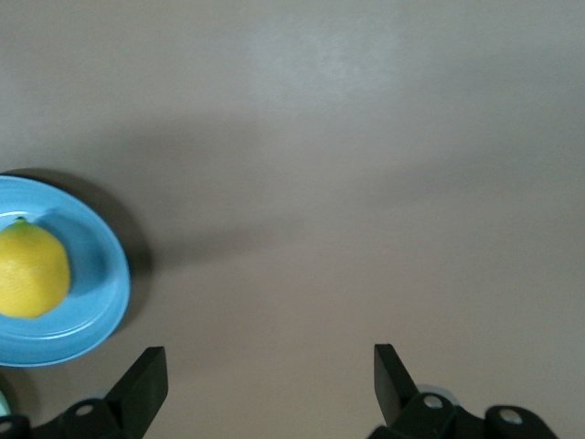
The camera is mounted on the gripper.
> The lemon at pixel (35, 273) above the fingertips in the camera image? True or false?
True.
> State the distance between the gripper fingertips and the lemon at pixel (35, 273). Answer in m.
0.251 meters.
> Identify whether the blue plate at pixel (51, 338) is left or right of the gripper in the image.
Left.
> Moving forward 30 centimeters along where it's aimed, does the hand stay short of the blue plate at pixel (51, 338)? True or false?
False.
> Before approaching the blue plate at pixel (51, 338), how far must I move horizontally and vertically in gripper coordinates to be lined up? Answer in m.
Left by 0.242 meters, down by 0.087 meters.
